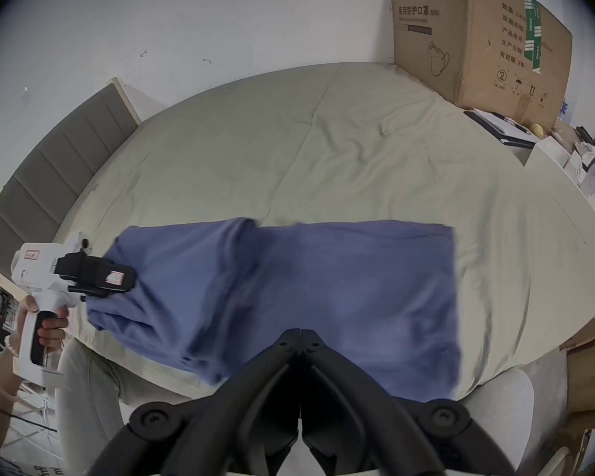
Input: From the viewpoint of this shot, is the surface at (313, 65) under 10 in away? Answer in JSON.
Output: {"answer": false}
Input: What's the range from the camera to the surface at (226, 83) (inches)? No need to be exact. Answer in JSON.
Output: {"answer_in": 34}
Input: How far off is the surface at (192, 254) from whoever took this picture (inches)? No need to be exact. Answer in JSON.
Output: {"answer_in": 9}
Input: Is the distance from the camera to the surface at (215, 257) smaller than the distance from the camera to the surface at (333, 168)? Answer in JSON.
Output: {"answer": true}
